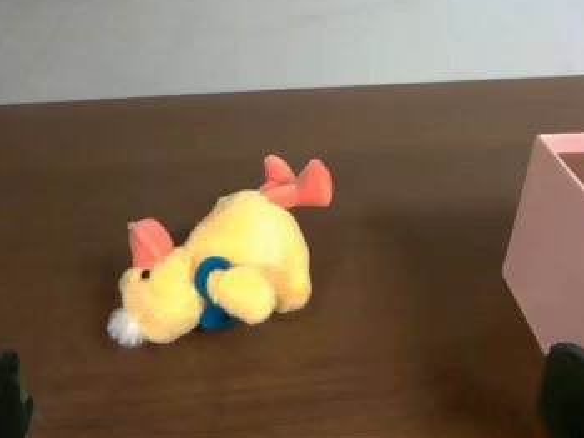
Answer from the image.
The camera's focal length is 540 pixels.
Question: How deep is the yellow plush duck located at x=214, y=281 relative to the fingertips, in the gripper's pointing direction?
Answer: 17.2 cm

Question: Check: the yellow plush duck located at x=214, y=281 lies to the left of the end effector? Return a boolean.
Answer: true

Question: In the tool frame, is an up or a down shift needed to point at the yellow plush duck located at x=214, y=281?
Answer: down

